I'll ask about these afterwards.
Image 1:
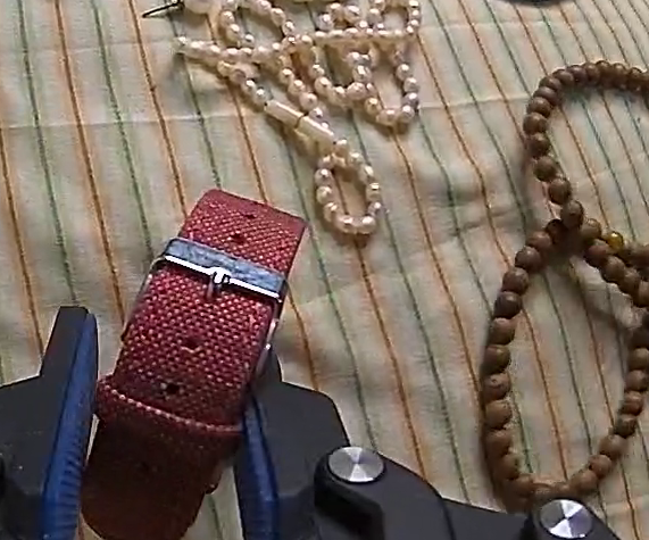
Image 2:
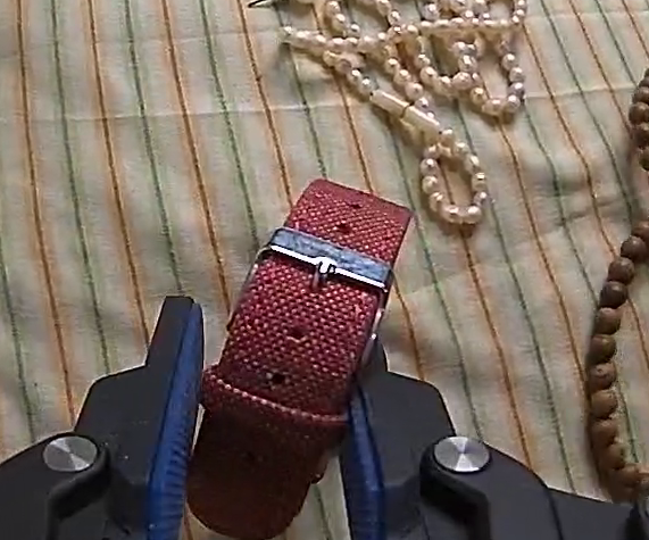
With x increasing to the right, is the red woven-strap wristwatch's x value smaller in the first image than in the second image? Yes
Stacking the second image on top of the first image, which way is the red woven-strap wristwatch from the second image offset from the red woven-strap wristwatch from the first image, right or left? Right
